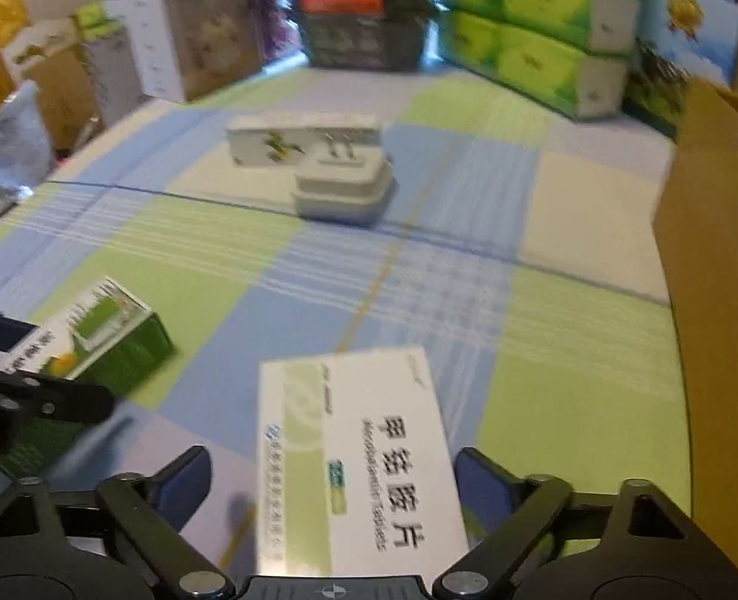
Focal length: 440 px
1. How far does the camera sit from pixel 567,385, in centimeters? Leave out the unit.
20.6
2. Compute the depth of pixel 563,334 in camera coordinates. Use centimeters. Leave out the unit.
23.0
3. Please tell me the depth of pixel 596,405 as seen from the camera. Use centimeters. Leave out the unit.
19.7
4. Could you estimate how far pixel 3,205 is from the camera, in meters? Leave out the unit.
0.824
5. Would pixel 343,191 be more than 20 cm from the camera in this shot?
yes
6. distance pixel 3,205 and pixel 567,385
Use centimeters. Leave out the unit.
120.3
